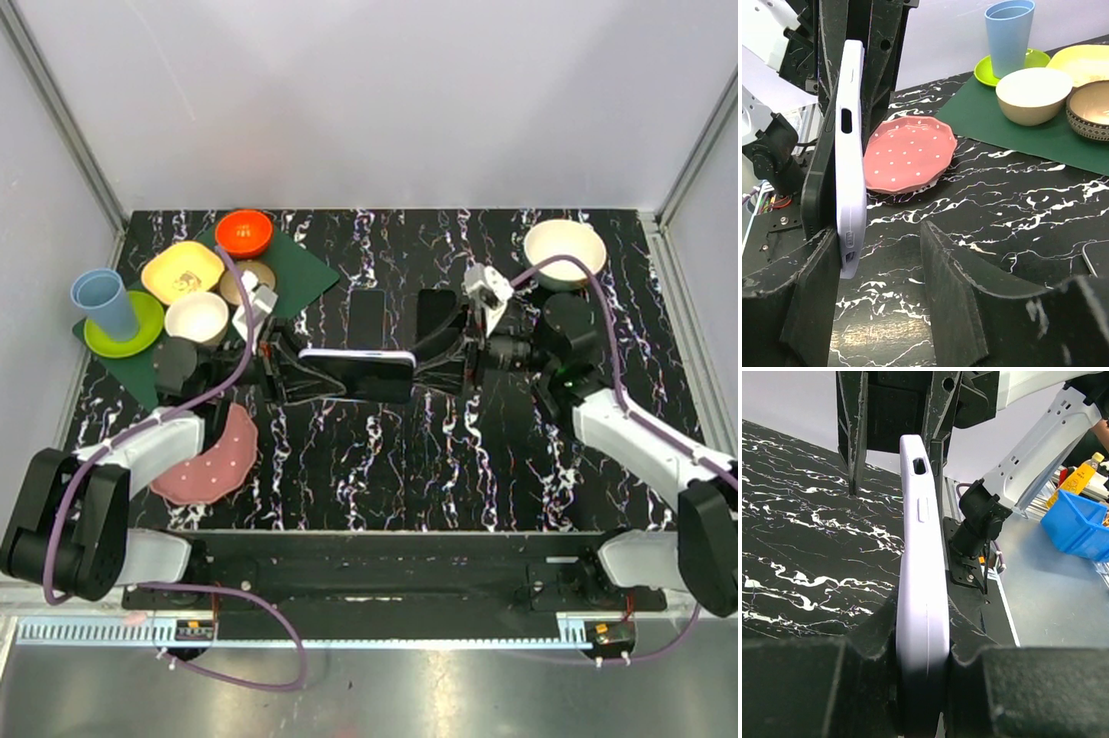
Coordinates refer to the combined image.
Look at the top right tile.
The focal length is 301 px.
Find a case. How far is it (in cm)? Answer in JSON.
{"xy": [851, 136], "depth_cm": 13.3}
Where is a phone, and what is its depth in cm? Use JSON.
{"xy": [821, 160], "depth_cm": 13.4}
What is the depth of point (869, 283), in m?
0.411
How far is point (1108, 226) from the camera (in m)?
0.373
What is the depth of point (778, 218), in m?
0.533
